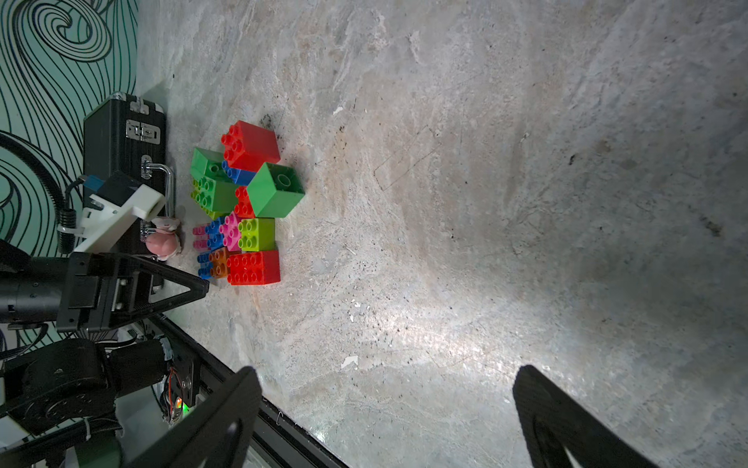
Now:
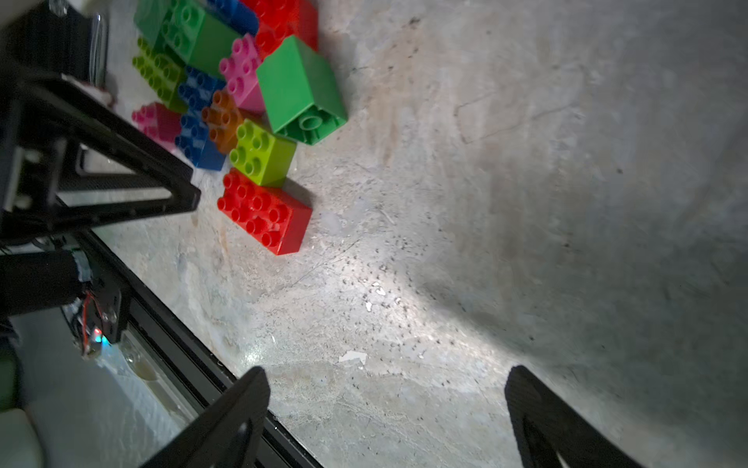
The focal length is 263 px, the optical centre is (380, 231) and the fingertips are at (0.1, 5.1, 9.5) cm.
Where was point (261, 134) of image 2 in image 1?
[251, 221]
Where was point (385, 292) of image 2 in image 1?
[359, 304]
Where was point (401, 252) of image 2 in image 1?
[363, 272]
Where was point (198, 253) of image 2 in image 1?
[242, 315]
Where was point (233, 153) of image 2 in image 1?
[240, 240]
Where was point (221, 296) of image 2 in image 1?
[259, 343]
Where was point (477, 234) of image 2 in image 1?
[402, 246]
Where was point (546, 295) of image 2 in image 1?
[450, 274]
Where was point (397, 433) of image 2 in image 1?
[389, 414]
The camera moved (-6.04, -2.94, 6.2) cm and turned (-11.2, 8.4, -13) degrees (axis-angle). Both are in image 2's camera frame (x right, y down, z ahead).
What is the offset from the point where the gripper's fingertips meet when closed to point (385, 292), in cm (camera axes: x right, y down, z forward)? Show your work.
In image 1: (359, 304)
Lens distortion: small
With the camera's turn undone = (359, 304) rotated by (11.2, -8.4, 13) degrees = (311, 242)
Disparity in x = 311 - 385 = -74 px
Pixels from centre = 311 - 380 = -69 px
Depth = (focal length × move right - pixels from centre × move ahead) / disparity = (263 × (-6.04) - (-69) × 6.2) / (-74) = (-1588.52 - (-427.8)) / (-74) = -1160.72 / (-74) = 15.7 cm
Right of the camera ≈ 0.2 cm
Down from the camera ≈ 3.4 cm
Offset = (right, down, depth) - fingertips = (0.2, 3.4, 15.7) - (0.1, 5.1, 9.5) = (0.1, -1.7, 6.2) cm
Is that point where the fingertips would close? no
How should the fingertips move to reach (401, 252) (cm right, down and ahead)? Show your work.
In image 1: (363, 272)
Lens distortion: small
With the camera's turn undone = (363, 272) rotated by (11.2, -8.4, 13) degrees = (321, 212)
Disparity in x = 321 - 401 = -80 px
Pixels from centre = 321 - 380 = -59 px
Depth = (focal length × move right - pixels from centre × move ahead) / disparity = (263 × (-6.04) - (-59) × 6.2) / (-80) = (-1588.52 - (-365.8)) / (-80) = -1222.72 / (-80) = 15.3 cm
Right of the camera = (x - centre x) × depth / focal length = (401 - 380) × 15.3 / 263 = 1.2 cm
Down from the camera = (y - centre y) × depth / focal length = (252 - 231) × 15.3 / 263 = 1.2 cm
Offset = (right, down, depth) - fingertips = (1.2, 1.2, 15.3) - (0.1, 5.1, 9.5) = (1.1, -3.9, 5.8) cm
Is that point where the fingertips would close? no
